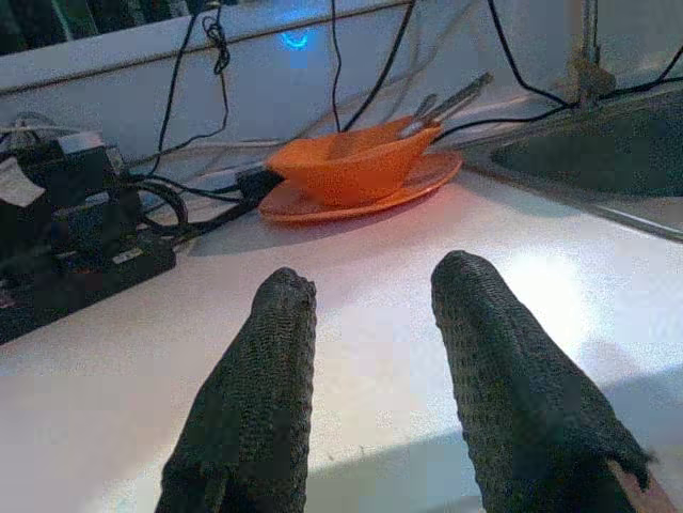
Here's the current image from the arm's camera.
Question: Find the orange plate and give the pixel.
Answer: <422, 176>

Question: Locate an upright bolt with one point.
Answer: There isn't an upright bolt in this view.

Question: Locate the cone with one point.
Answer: The camera can't see the cone from here.

